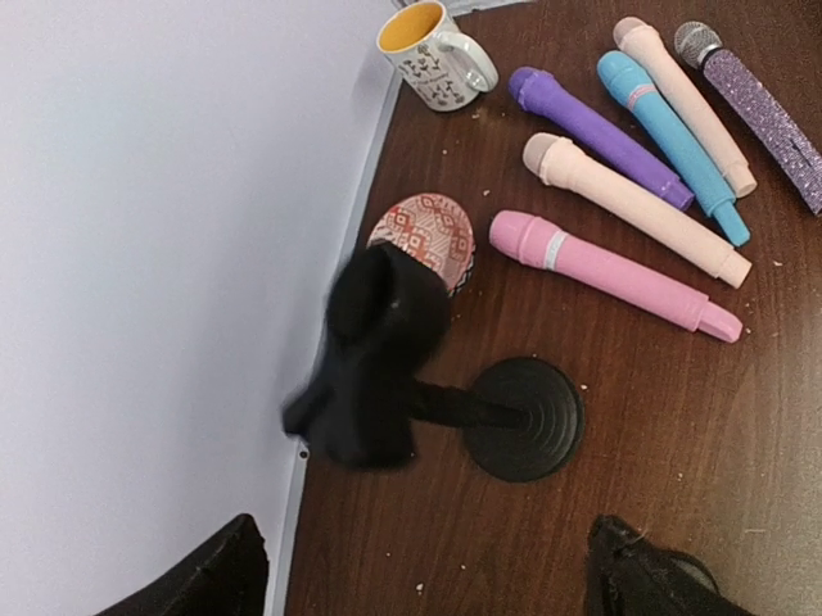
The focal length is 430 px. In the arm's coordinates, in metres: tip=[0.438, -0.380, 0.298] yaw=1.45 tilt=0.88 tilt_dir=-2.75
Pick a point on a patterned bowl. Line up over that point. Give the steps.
Patterned bowl: pixel (427, 225)
Spot straight below the gripper: (600, 475)
Gap right in the picture ~ -0.146 m
Gap up in the picture ~ 0.253 m
Picture right, in the arm's axes = (cos(yaw), sin(yaw)) = (cos(1.45), sin(1.45)) = (0.121, 0.993)
Picture up, in the arm's axes = (-sin(yaw), cos(yaw)) = (-0.993, 0.121)
Move = gap right * picture right + gap up * picture up = -0.146 * (0.121, 0.993) + 0.253 * (-0.993, 0.121) = (-0.269, -0.114) m
Target = tip + move = (0.438, -0.380) + (-0.269, -0.114) = (0.169, -0.494) m
Distance to move = sqrt((-0.269)**2 + (-0.114)**2) = 0.292 m
Lined up before moving (within 0.02 m)? 0.292 >= 0.02, so no
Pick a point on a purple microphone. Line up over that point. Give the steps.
Purple microphone: pixel (534, 89)
Spot straight below the gripper: (600, 475)
Gap right in the picture ~ -0.004 m
Gap up in the picture ~ 0.372 m
Picture right, in the arm's axes = (cos(yaw), sin(yaw)) = (cos(1.45), sin(1.45)) = (0.121, 0.993)
Picture up, in the arm's axes = (-sin(yaw), cos(yaw)) = (-0.993, 0.121)
Move = gap right * picture right + gap up * picture up = -0.004 * (0.121, 0.993) + 0.372 * (-0.993, 0.121) = (-0.370, 0.041) m
Target = tip + move = (0.438, -0.380) + (-0.370, 0.041) = (0.068, -0.339) m
Distance to move = sqrt((-0.370)**2 + 0.041**2) = 0.372 m
Lined up before moving (within 0.02 m)? 0.372 >= 0.02, so no
